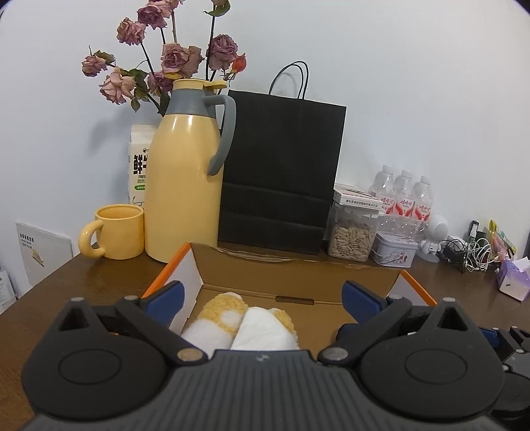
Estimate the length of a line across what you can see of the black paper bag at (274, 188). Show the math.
True size: about 32.3 cm
Edge pixels: (265, 247), (288, 97)
Size in pixels = sqrt((288 - 265)^2 + (247 - 97)^2) = 152 px
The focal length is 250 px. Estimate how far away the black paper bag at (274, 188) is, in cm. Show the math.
Depth = focal length * true size / size in pixels = 250 * 32.3 / 152 = 53.1 cm
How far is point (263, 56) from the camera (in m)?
0.524
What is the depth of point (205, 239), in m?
0.420
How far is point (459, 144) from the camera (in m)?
0.551
